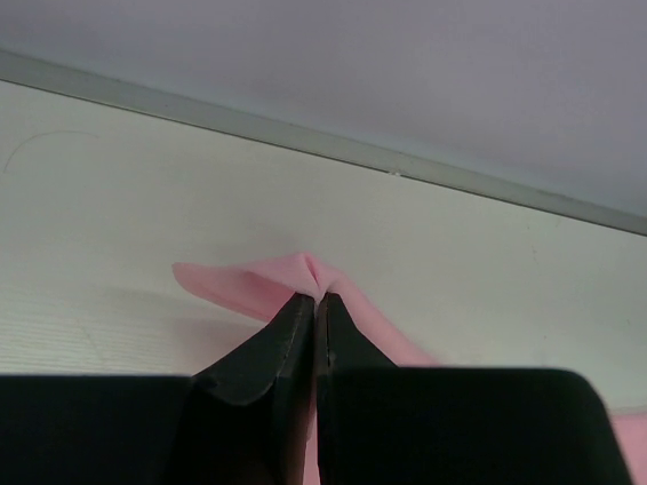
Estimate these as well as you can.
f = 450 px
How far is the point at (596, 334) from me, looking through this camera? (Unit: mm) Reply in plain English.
The camera sees the point at (596, 334) at a depth of 340 mm.
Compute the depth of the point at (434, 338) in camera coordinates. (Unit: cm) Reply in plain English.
The depth of the point at (434, 338) is 28.5 cm.
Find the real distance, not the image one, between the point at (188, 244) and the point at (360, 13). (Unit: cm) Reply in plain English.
The estimated distance from the point at (360, 13) to the point at (188, 244) is 16.3 cm.
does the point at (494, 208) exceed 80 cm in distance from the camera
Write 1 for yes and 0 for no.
0
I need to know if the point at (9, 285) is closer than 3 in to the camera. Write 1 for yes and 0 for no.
0
